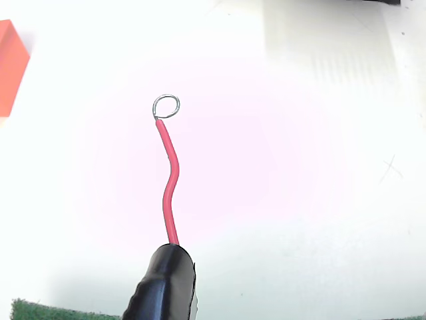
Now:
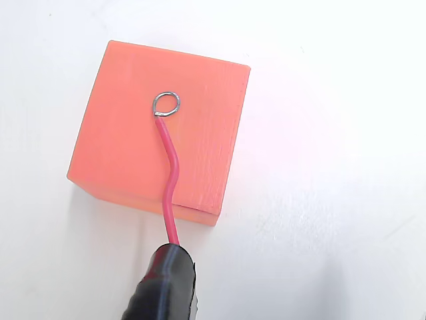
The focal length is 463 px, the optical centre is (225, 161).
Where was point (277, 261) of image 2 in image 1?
[47, 126]
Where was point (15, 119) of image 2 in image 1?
out of view
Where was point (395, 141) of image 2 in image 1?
[128, 52]
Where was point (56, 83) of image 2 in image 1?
out of view
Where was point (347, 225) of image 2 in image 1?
[89, 101]
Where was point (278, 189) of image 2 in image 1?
[52, 90]
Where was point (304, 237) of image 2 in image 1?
[63, 111]
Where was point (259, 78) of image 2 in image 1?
[51, 40]
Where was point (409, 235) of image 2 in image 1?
[134, 101]
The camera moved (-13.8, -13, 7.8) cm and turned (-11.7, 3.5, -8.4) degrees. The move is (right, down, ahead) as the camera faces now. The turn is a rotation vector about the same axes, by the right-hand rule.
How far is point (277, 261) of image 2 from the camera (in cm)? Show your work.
Match in image 1: (47, 126)
Lens distortion: too large to triangulate
Depth ~ 17.1 cm
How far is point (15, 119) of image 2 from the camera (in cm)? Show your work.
Match in image 1: out of view, so can't triangulate
Depth ~ 17.6 cm
